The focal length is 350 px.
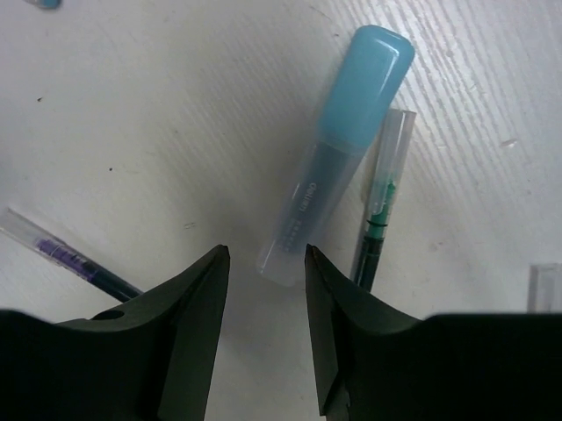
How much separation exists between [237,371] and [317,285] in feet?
0.43

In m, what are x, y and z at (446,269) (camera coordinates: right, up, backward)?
(0.079, -0.026, -0.164)

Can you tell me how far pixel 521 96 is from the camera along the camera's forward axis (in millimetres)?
133

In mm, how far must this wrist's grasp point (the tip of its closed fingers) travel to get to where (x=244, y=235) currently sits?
32

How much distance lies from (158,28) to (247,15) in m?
0.04

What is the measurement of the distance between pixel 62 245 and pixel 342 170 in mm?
168

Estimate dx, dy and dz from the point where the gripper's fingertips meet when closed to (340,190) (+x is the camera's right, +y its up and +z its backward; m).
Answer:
(0.033, 0.028, -0.006)

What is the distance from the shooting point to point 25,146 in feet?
0.60

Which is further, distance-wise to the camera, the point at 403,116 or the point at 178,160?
the point at 178,160

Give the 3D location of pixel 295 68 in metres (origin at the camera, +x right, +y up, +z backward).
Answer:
(0.006, 0.062, -0.146)

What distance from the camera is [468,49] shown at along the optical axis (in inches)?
5.18

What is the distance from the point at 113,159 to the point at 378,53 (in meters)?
0.14

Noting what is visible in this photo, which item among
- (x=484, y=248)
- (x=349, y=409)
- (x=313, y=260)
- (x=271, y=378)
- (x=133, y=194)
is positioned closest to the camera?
(x=349, y=409)

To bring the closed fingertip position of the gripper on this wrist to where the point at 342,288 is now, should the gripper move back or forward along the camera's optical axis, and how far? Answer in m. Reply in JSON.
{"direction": "back", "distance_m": 0.052}

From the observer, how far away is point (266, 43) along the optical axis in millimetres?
144

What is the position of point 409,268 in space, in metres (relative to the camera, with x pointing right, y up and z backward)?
(0.062, -0.026, -0.167)

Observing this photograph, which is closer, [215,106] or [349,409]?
[349,409]

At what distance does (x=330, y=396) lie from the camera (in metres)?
0.08

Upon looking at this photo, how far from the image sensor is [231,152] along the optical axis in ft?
0.54

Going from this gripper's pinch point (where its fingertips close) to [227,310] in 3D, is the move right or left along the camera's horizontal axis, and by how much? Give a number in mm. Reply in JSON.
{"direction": "left", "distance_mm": 24}

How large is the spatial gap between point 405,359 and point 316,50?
131 millimetres

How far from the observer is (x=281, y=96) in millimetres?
151

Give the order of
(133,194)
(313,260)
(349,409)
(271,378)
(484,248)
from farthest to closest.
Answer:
(271,378) > (133,194) > (484,248) > (313,260) > (349,409)

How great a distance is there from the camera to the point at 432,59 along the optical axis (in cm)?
13.5

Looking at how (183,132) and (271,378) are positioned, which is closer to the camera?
(183,132)

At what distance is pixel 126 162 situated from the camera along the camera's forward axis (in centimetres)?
17.6

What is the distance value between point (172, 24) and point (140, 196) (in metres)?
0.09
